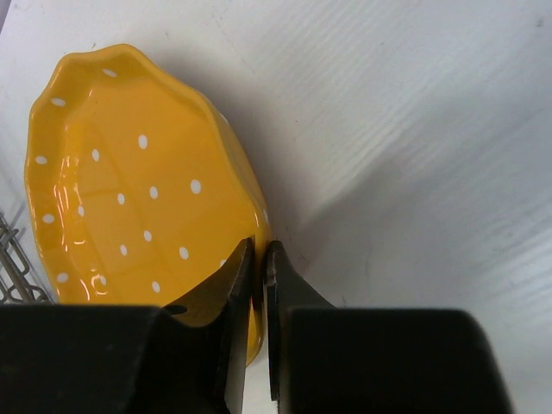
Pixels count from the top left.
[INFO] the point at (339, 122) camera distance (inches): 5.7
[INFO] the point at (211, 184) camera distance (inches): 6.5
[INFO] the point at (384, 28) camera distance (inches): 5.2
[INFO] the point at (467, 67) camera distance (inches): 4.8
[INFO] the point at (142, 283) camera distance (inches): 8.1
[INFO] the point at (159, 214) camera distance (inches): 7.4
